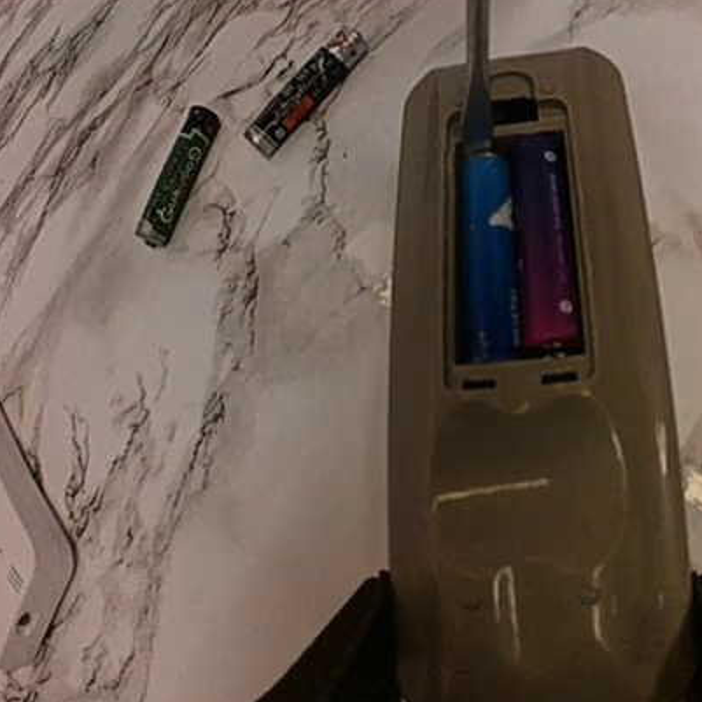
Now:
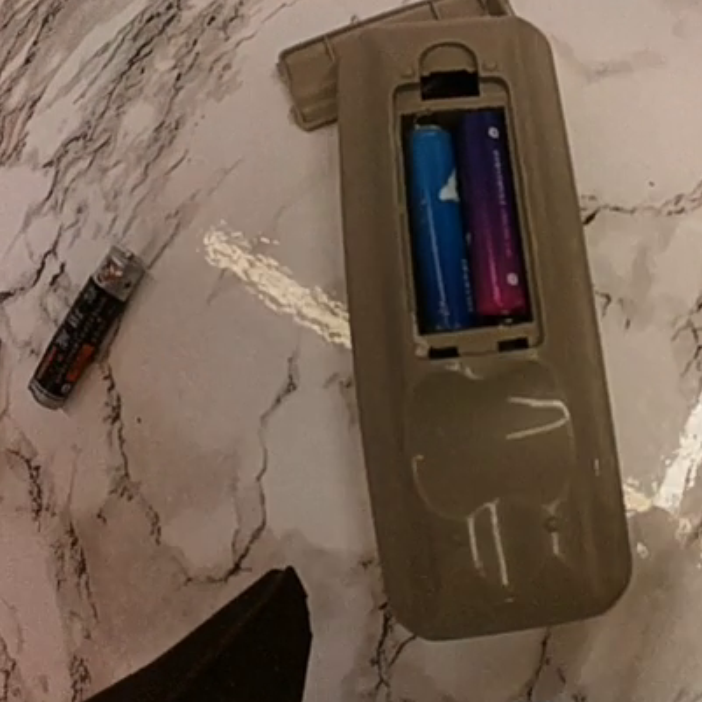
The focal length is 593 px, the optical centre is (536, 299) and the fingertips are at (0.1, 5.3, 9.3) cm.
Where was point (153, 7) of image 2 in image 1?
out of view
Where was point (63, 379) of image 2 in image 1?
[281, 123]
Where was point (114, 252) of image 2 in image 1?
[345, 28]
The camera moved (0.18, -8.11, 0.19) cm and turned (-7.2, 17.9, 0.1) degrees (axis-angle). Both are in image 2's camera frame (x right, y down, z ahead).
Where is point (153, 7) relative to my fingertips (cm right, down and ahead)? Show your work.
Same point in image 1: out of view, so can't triangulate
Depth ≈ 13.5 cm
Right of the camera ≈ -11.3 cm
Down from the camera ≈ -8.6 cm
Offset = (right, down, depth) − fingertips = (-11.3, -8.6, 13.5) − (0.1, 5.3, 9.3) = (-11.4, -13.9, 4.2) cm
Would closing now pinch that exact spot? no
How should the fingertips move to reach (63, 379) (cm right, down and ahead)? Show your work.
Same point in image 1: (281, 123)
Lens distortion: too large to triangulate
Depth ≈ 10.7 cm
Right of the camera ≈ -11.0 cm
Down from the camera ≈ 1.8 cm
Offset = (right, down, depth) − fingertips = (-11.0, 1.8, 10.7) − (0.1, 5.3, 9.3) = (-11.1, -3.5, 1.4) cm
Would closing now pinch that exact spot? no
